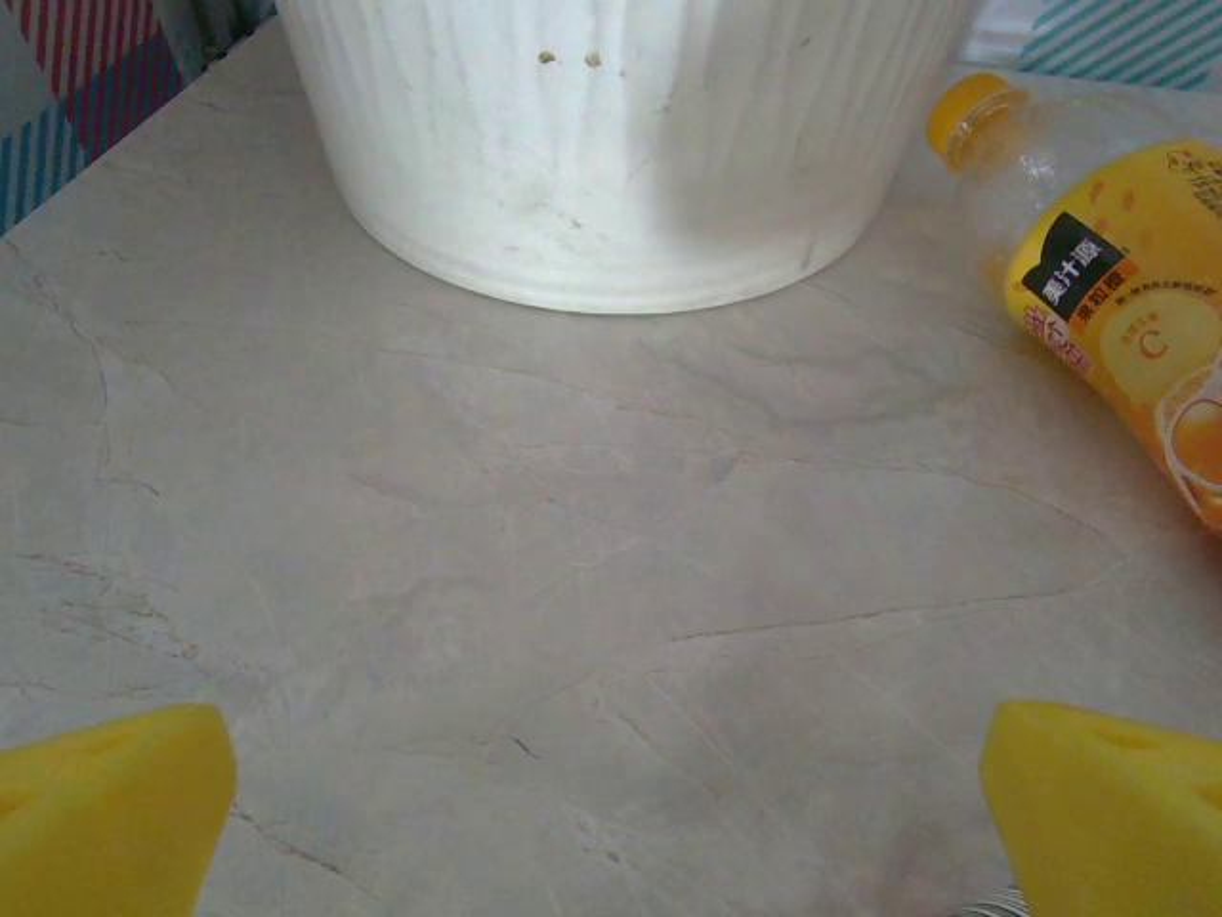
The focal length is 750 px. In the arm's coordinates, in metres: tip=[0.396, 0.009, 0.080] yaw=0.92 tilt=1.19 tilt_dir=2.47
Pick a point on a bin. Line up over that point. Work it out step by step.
Bin: pixel (611, 134)
Going straight down, the gripper lands at: (587, 871)
Error right in the picture ~ 0.001 m
Error up in the picture ~ 0.152 m
Picture right, in the arm's axes = (cos(yaw), sin(yaw)) = (cos(0.92), sin(0.92)) = (0.606, 0.796)
Picture up, in the arm's axes = (-sin(yaw), cos(yaw)) = (-0.796, 0.606)
Move = error right * picture right + error up * picture up = 0.001 * (0.606, 0.796) + 0.152 * (-0.796, 0.606) = (-0.120, 0.093) m
New position = tip + move = (0.396, 0.009) + (-0.120, 0.093) = (0.276, 0.102) m
Distance to move = sqrt((-0.120)**2 + 0.093**2) = 0.152 m
Lined up before the move (within 0.02 m)? 0.152 >= 0.02, so no
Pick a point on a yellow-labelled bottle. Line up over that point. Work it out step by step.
Yellow-labelled bottle: pixel (1127, 325)
Going straight down, the gripper lands at: (587, 871)
Error right in the picture ~ 0.134 m
Error up in the picture ~ 0.116 m
Picture right, in the arm's axes = (cos(yaw), sin(yaw)) = (cos(0.92), sin(0.92)) = (0.606, 0.796)
Picture up, in the arm's axes = (-sin(yaw), cos(yaw)) = (-0.796, 0.606)
Move = error right * picture right + error up * picture up = 0.134 * (0.606, 0.796) + 0.116 * (-0.796, 0.606) = (-0.011, 0.177) m
New position = tip + move = (0.396, 0.009) + (-0.011, 0.177) = (0.385, 0.186) m
Distance to move = sqrt((-0.011)**2 + 0.177**2) = 0.177 m
Lined up before the move (within 0.02 m)? 0.177 >= 0.02, so no
